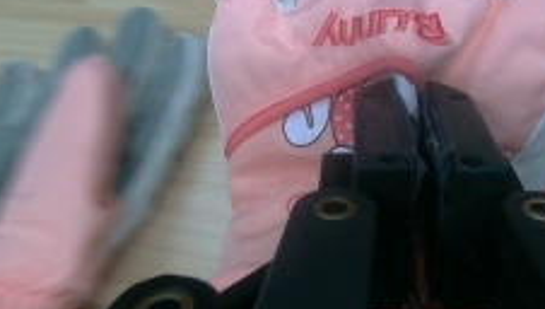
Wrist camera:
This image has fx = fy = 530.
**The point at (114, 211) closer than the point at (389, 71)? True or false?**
false

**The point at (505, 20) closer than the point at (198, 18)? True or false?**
true

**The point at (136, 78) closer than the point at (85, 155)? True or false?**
false

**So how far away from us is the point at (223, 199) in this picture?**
0.259 m, roughly.

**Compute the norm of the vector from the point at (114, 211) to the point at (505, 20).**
Around 0.177 m, point to point.

